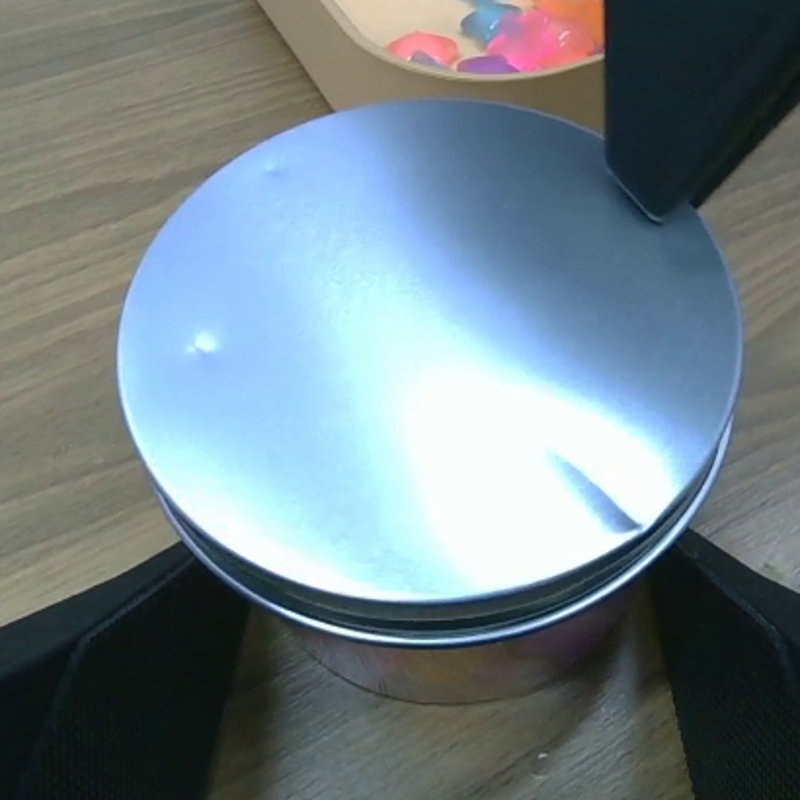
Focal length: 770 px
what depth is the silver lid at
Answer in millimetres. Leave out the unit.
95
